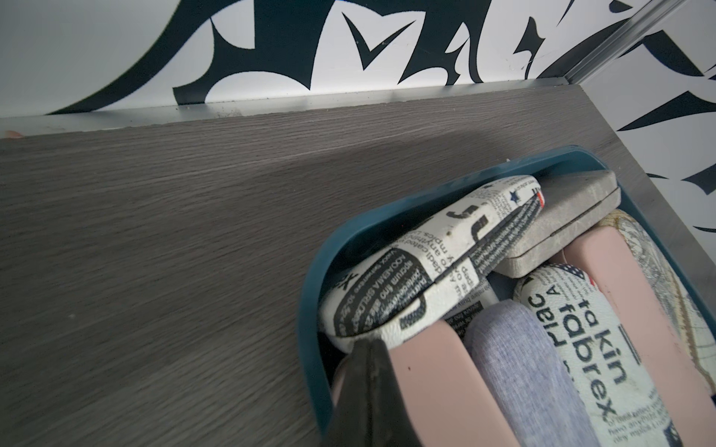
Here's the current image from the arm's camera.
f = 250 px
### Which is the closer of the two, the point at (490,51) or the point at (311,308)?
I'd say the point at (311,308).

### Compare the depth of the pink case at pixel (426,386) and the point at (456,223). Which is farther?
The point at (456,223) is farther.

### Which sits closer to the camera, the point at (585,145) or the point at (455,284), in this frame?
I'd say the point at (455,284).

